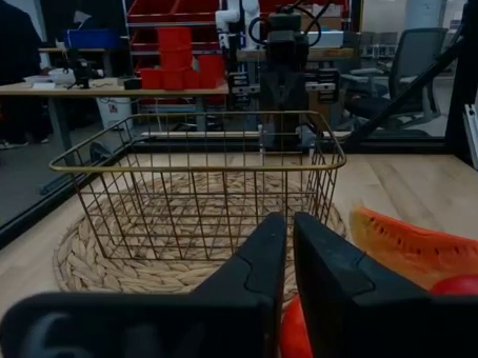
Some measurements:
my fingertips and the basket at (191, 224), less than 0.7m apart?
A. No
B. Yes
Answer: B
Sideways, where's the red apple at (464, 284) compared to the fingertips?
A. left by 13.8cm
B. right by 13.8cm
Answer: B
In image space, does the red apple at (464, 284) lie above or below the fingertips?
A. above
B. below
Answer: B
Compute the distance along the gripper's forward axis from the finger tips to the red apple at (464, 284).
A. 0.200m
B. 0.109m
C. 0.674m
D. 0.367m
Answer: B
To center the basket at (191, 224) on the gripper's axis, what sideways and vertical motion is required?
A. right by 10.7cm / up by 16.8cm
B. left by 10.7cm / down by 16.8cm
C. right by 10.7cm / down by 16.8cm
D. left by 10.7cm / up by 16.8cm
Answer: B
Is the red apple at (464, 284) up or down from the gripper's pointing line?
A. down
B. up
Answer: A
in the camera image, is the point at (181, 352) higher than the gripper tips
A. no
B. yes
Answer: A
